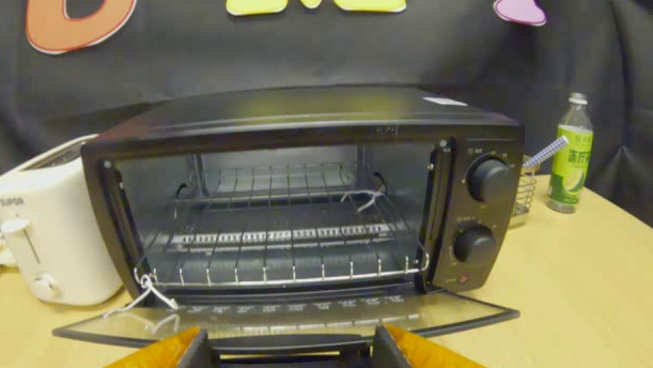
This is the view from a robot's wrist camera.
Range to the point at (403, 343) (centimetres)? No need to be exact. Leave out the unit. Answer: 12
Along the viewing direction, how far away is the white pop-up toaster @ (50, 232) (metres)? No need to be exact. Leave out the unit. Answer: 0.23
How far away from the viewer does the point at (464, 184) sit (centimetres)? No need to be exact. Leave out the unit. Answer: 24
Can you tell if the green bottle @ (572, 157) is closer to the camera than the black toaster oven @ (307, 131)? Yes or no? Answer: No.
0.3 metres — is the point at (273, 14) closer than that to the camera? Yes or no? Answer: No.
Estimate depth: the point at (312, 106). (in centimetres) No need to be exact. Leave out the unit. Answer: 27
